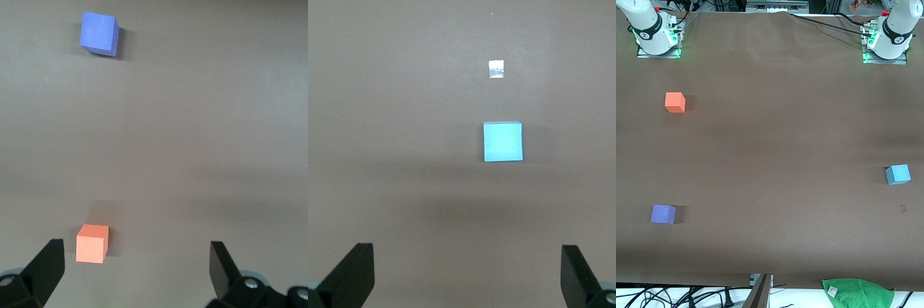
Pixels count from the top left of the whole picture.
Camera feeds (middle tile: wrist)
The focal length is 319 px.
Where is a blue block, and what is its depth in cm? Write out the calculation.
Position in the image: (503, 141)
Edge pixels: (503, 121), (503, 161)
Apparent span = 161 - 121 = 40 px
Physical span: about 6.4 cm
Depth = focal length * physical span / apparent span = 319 * 6.4 / 40 = 51.0 cm
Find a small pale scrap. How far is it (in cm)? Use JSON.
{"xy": [498, 68], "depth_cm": 56.2}
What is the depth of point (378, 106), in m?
0.563
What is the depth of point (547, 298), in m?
0.597
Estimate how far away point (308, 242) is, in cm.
57.8
